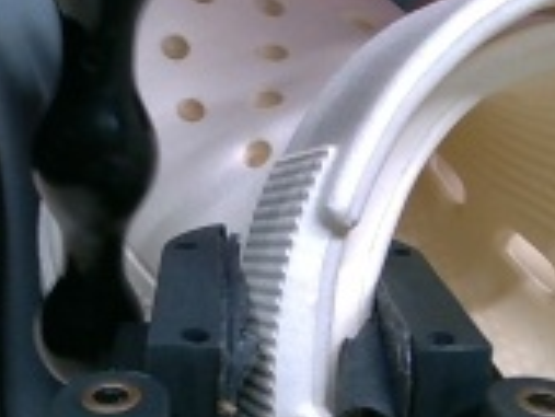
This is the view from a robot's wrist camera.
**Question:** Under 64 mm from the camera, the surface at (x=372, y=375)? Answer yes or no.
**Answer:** No.

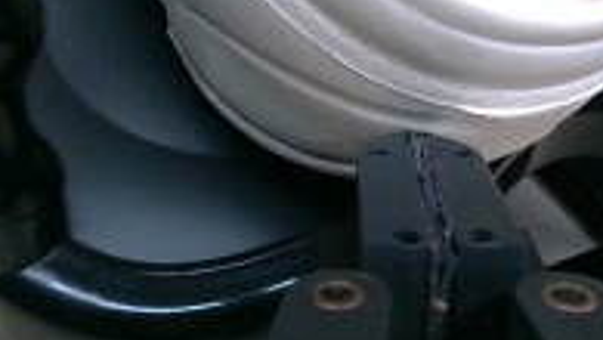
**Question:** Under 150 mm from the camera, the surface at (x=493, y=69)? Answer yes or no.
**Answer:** Yes.

